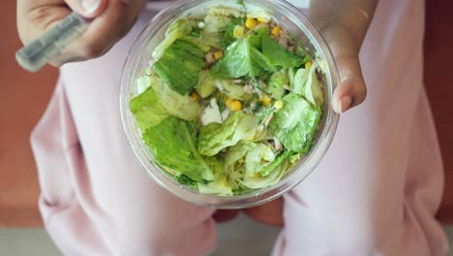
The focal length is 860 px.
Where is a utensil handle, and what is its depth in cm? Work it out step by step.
Position in the image: (50, 43)
Edges: (20, 65), (83, 18)
Apparent span = sqrt((83 - 20)**2 + (65 - 18)**2) = 79 px
Actual span ~ 5.3 cm
Distance = focal length * actual span / apparent span = 860 * 5.3 / 79 = 57.7 cm
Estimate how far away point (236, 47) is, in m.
0.658
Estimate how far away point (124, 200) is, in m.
0.766
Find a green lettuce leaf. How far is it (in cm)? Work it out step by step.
Position in the image: (178, 148)
Edges: (155, 126), (209, 179)
Apparent span = sqrt((209 - 155)**2 + (179 - 126)**2) = 76 px
Actual span ~ 5.8 cm
Distance = focal length * actual span / apparent span = 860 * 5.8 / 76 = 65.6 cm
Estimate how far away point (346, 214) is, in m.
0.775
